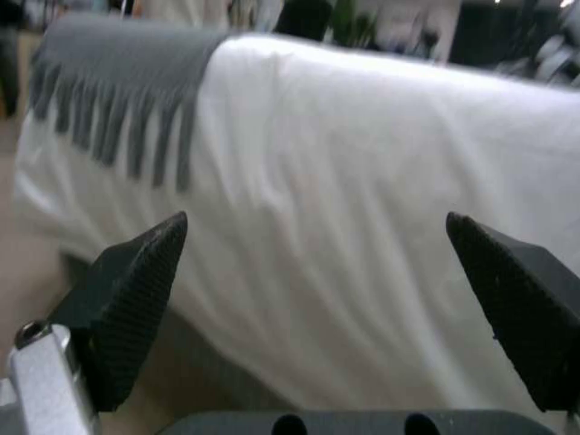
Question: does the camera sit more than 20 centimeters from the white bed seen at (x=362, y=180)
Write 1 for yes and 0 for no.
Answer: 1

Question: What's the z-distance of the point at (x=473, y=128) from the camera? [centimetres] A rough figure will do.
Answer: 23

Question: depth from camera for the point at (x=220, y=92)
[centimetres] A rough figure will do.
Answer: 34

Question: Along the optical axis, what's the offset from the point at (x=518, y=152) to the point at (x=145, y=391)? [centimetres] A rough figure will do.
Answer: 37

